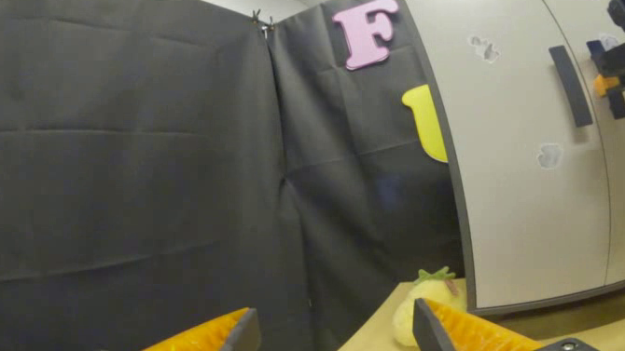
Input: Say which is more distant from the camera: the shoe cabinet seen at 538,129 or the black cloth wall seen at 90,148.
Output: black cloth wall
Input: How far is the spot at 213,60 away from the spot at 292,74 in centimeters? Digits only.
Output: 34.7
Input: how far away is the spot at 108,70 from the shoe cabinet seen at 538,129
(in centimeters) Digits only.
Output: 100.1
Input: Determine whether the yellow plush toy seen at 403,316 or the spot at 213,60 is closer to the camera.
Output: yellow plush toy seen at 403,316
